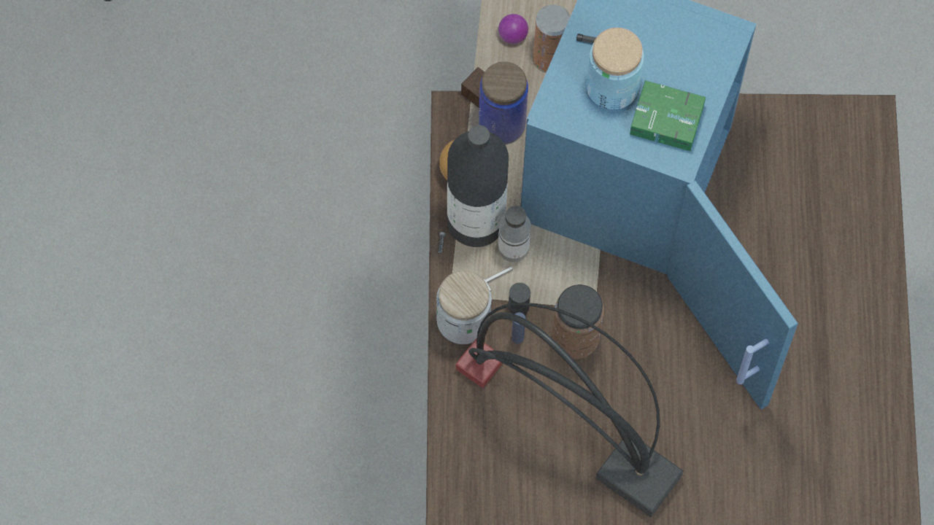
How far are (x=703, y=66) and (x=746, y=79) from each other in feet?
4.676

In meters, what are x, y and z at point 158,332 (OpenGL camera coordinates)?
(-0.574, -0.130, -4.873)

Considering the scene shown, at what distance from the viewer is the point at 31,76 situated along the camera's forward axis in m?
5.066

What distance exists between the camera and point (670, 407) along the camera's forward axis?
3.850m

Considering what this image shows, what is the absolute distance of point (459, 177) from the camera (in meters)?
3.725

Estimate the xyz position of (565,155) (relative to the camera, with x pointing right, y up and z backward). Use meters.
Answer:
(0.139, 0.150, -3.680)

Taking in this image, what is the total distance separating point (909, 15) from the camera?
202.02 inches

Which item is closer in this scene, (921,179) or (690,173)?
(690,173)

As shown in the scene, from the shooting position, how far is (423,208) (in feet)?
16.306

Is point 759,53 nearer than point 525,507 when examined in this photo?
No

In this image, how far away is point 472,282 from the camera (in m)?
3.800

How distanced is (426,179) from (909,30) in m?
0.996

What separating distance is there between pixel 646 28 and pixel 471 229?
16.43 inches

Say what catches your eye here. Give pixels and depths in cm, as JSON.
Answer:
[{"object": "jar", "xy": [503, 100], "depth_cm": 386.6}, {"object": "box", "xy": [668, 115], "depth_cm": 361.0}]

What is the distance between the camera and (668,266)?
3.898m

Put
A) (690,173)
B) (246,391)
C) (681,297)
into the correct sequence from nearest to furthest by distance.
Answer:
1. (690,173)
2. (681,297)
3. (246,391)

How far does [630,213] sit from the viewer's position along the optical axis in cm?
377.5

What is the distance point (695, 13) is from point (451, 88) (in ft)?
4.620
